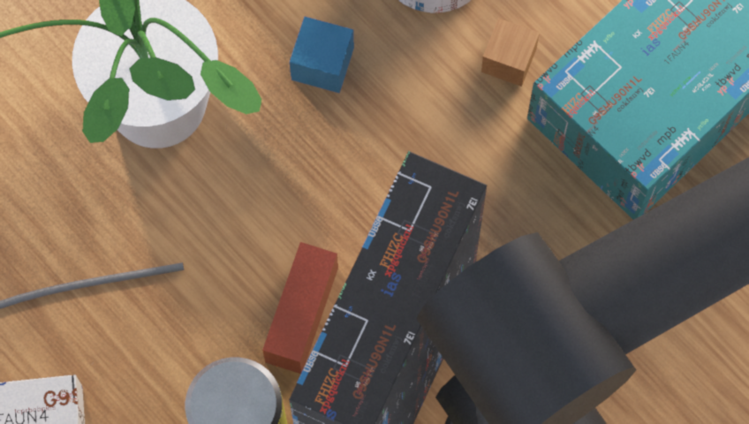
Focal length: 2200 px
I'd like the distance from the camera to the block at (510, 52). Tell me briefly.
Answer: Close to 1.66 meters.
Check if pixel (471, 171) is closer to camera than pixel (564, 267). Return a boolean.
Answer: False
camera to pixel (182, 141) distance pls
Tell me briefly.
Answer: I'd say 1.67 meters.
What's the range from the camera to the cube at (321, 54)? Tell me briefly.
Answer: About 1.65 meters.
If I'm looking through this camera, how far away is pixel (528, 323)? Tell me briefly.
Answer: Its depth is about 1.18 meters.
